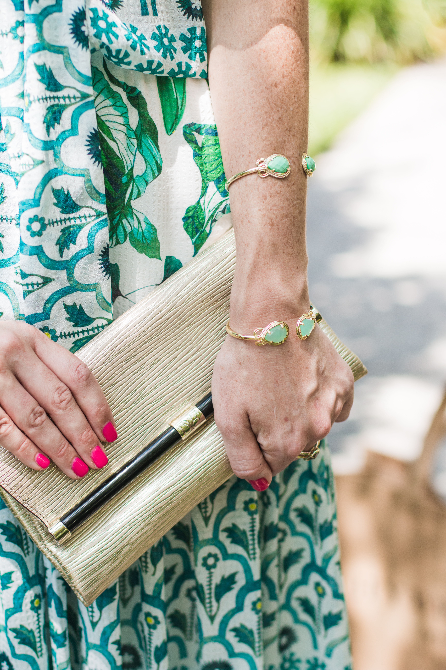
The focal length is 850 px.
**Does the black bar on clutch measure wider than 3 cm across? Yes or no?**
No.

**What is the depth value of the second gold cuff bracelet at 280,329?**
The second gold cuff bracelet at 280,329 sits about 53 cm away.

**What is the longest dimension of the second gold cuff bracelet at 280,329?**
It's about 6 cm long.

**What depth would a depth sensor at the camera report for the gold cuff bracelet at 267,168?**
I'd say 53 cm.

